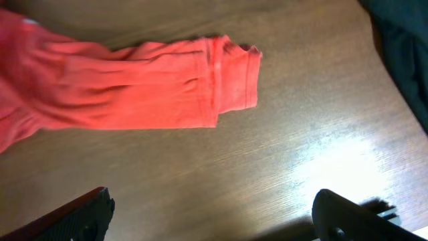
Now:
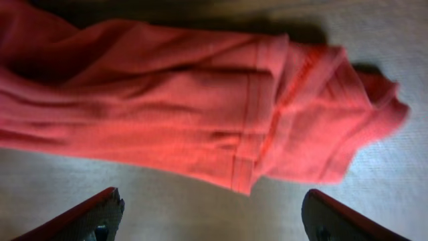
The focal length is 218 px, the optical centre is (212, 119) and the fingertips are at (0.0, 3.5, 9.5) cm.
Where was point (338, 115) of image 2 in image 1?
[237, 62]
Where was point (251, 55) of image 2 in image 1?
[192, 45]
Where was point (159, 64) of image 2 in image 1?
[155, 54]
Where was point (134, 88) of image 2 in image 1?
[146, 61]
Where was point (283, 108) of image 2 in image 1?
[213, 66]
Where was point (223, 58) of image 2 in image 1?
[181, 49]
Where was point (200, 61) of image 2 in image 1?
[172, 51]
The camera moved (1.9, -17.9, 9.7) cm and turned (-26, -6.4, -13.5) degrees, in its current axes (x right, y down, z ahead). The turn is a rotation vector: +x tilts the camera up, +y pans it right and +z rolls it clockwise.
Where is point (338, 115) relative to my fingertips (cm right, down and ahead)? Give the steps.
Match in image 1: (237, 62)
Lens distortion: small
Without the rotation = (237, 62) rotated by (26, 6.4, 13.5) degrees = (303, -56)
Shift in y = -56 - 115 = -171 px
Pixels from centre = -56 - 119 = -175 px
Depth = (focal length * move down - pixels from centre * move ahead) / shift = (218 * (-17.9) - (-175) * 9.7) / (-171) = (-3902.2 - (-1697.5)) / (-171) = -2204.7 / (-171) = 12.9 cm
Right of the camera ~ 7.6 cm
Down from the camera ~ -0.3 cm
Offset = (right, down, depth) - fingertips = (7.6, -0.3, 12.9) - (0.0, 3.5, 9.5) = (7.6, -3.8, 3.4) cm
Would closing now pinch that exact spot? no
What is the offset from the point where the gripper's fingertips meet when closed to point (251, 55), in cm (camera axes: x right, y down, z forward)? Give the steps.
Match in image 1: (192, 45)
Lens distortion: small
Without the rotation = (192, 45) rotated by (26, 6.4, 13.5) degrees = (252, -97)
Shift in y = -97 - 55 = -152 px
Pixels from centre = -97 - 119 = -216 px
Depth = (focal length * move down - pixels from centre * move ahead) / shift = (218 * (-17.9) - (-216) * 9.7) / (-152) = (-3902.2 - (-2095.2)) / (-152) = -1807 / (-152) = 11.9 cm
Right of the camera = (x - centre x) * depth / focal length = (251 - 212) * 11.9 / 218 = 2.1 cm
Down from the camera = (y - centre y) * depth / focal length = (55 - 119) * 11.9 / 218 = -3.5 cm
Offset = (right, down, depth) - fingertips = (2.1, -3.5, 11.9) - (0.0, 3.5, 9.5) = (2.1, -7.0, 2.4) cm
Would closing now pinch that exact spot? no
